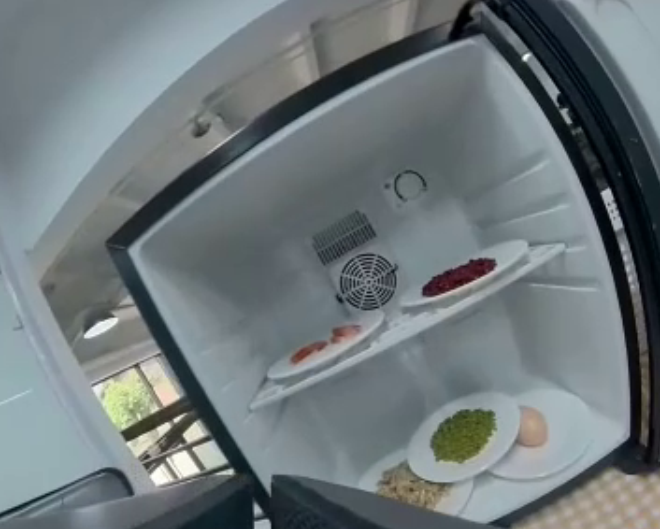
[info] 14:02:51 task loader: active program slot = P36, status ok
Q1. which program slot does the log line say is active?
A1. the active program slot is P36.

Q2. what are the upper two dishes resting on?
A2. they're resting on a white shelf inside the compartment.

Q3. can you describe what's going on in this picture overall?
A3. the camera is tilted and looking into an open white compartment with dark edges, which looks like a small fridge. several white plates of food sit inside, some on a shelf and some at the bottom. dark gripper fingers poke in at the bottom edge, and a window and a lamp show off to the left.

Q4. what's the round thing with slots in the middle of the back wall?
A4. it looks like a round fan grille or vent cover.

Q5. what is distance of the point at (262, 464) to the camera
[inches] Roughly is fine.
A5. 9 inches.

